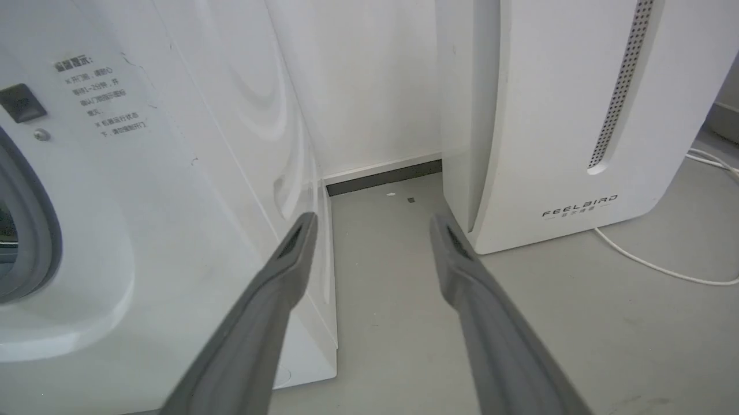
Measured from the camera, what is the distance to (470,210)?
54.4 cm

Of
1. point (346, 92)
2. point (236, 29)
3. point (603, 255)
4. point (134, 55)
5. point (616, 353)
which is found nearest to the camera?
point (134, 55)

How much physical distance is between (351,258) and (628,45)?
58.3 centimetres

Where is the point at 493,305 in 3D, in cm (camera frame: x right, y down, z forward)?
(3.2, 2.6, 7.2)

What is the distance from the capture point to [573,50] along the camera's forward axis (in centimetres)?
33.1

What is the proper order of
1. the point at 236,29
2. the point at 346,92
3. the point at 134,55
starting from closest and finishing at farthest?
1. the point at 134,55
2. the point at 236,29
3. the point at 346,92

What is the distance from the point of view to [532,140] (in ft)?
1.326

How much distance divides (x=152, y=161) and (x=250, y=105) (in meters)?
0.165

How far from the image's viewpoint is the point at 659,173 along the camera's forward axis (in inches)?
19.56

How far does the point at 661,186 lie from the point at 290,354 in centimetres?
72.5

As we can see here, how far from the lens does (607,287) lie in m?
0.493

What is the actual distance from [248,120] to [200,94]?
93 mm

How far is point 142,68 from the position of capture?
158mm

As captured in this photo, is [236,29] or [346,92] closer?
[236,29]

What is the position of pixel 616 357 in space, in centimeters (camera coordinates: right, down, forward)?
(37.4, 22.9, 40.9)

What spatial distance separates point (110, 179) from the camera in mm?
192

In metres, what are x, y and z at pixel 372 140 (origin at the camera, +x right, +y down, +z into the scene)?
(0.011, -0.177, 0.761)

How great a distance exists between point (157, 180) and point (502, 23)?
38.3cm

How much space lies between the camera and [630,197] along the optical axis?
0.526 meters

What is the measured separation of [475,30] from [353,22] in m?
0.335

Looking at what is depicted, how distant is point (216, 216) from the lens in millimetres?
222

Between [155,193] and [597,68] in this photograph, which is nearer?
[155,193]
